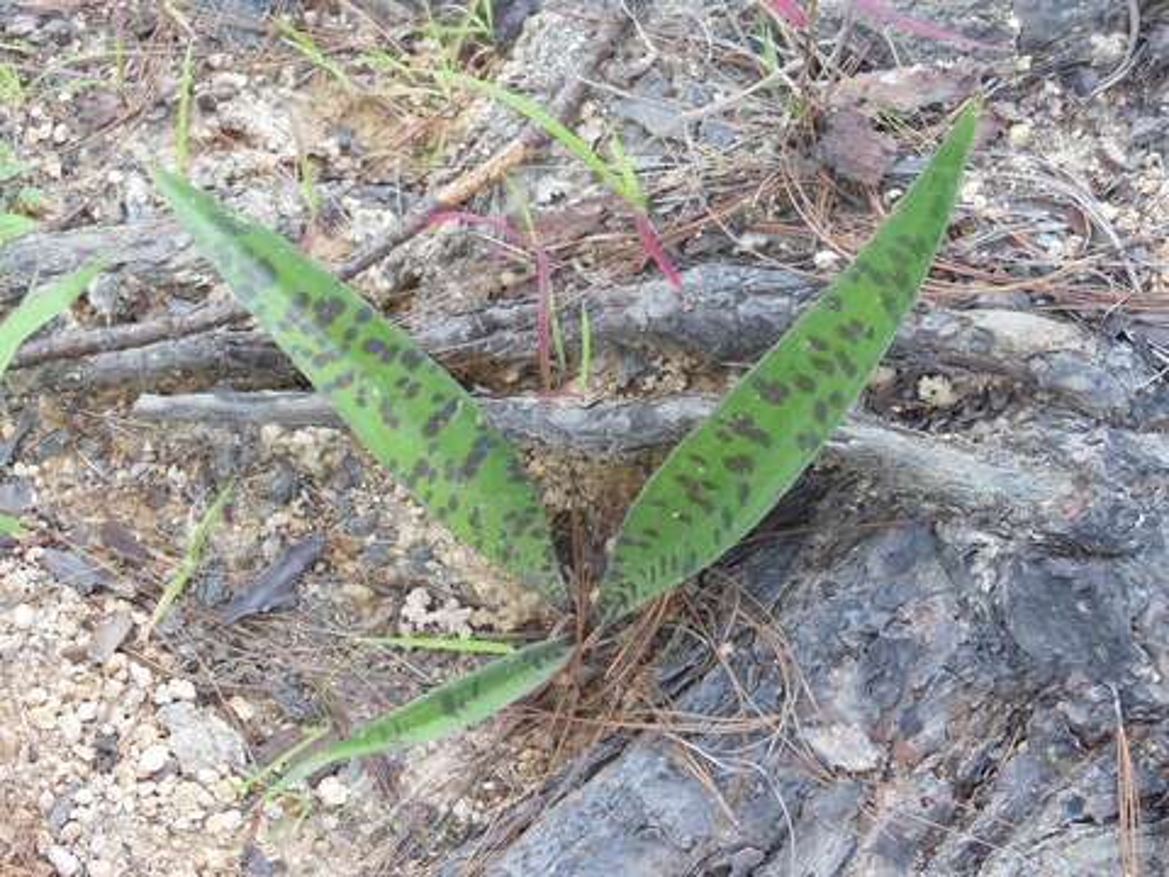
How far away from the viewer does the weathered log seen at (856, 451) sit? Roughly is fine.
Depth: 69cm.
how far away is the small rock seen at (200, 739) from the camera in this shot
Roughly is fine.
Around 74cm.
How far from the camera would you say point (1123, 551) is? Roughly is fine.
66cm.
How far does the camera sit from point (982, 205)? Roughly is fine.
76cm, roughly.
Next, the distance between the weathered log seen at (856, 451) and point (42, 751). Roughly is fine.
The distance is about 31cm.
In this picture, how far from the camera is point (588, 249)? Roughly is fine.
Maybe 77cm.
Depth of point (42, 751) from the viewer? Roughly is fine.
Estimated at 73cm.
